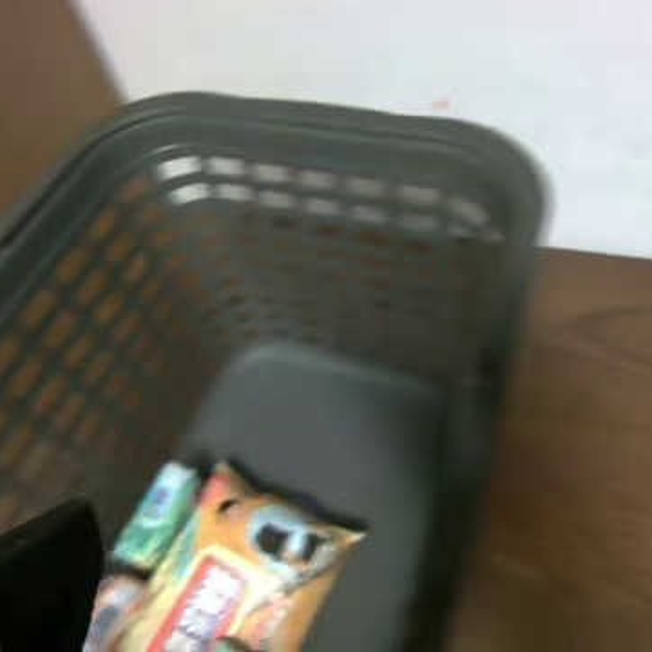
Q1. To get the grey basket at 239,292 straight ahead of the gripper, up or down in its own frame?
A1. down

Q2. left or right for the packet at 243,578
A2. left

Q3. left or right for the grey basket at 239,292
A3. left

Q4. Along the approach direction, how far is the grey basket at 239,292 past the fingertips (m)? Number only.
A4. 0.402

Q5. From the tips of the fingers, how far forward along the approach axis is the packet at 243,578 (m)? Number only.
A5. 0.219

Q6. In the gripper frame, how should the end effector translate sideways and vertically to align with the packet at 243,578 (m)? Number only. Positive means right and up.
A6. (-0.094, -0.265)

